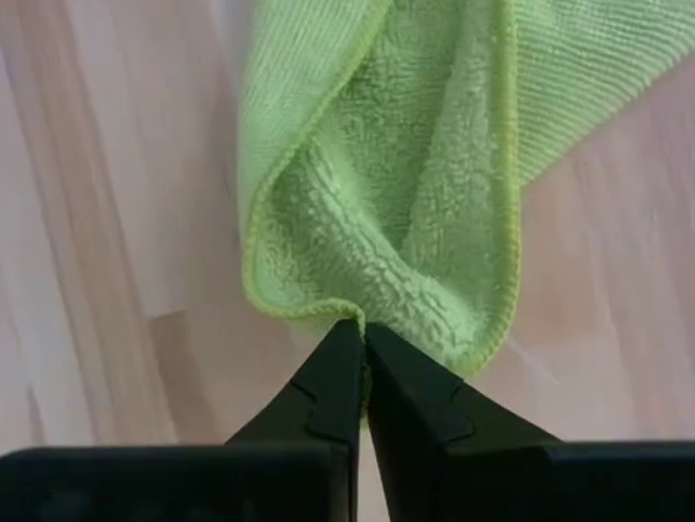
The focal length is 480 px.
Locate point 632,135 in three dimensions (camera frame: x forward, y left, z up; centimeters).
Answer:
(13.3, -7.6, 3.4)

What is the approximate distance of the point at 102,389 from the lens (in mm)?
146

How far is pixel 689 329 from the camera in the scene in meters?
0.133

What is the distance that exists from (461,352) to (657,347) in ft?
0.196

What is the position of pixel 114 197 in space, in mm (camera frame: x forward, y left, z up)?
(144, 71, 19)

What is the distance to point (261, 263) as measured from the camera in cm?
12.3

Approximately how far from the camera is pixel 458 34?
125 millimetres

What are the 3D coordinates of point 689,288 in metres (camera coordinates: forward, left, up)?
(0.132, -0.092, -0.007)

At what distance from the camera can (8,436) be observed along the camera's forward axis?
14.8 cm

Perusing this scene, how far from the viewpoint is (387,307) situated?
11.6 cm

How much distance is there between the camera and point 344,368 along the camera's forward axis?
7.9cm

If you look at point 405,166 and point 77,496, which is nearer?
point 77,496

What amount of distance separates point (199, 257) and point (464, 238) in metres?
0.076

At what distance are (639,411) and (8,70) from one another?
0.211 meters

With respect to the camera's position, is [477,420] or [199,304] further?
[199,304]

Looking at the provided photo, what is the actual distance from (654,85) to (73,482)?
6.07 inches

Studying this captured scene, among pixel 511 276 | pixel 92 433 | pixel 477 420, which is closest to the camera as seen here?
pixel 477 420

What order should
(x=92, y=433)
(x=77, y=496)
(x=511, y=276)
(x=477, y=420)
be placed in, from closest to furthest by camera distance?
(x=77, y=496) < (x=477, y=420) < (x=511, y=276) < (x=92, y=433)

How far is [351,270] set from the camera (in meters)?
0.119

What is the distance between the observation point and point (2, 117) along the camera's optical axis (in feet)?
0.478

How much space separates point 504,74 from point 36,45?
0.139 meters

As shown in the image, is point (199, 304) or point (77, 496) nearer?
point (77, 496)

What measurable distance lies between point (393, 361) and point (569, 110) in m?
0.086
